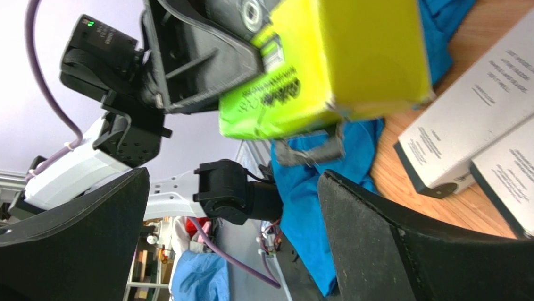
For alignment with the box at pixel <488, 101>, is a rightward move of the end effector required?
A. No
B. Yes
B. Yes
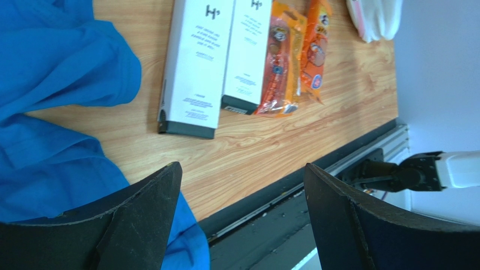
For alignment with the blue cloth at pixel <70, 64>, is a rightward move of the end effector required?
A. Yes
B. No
B. No
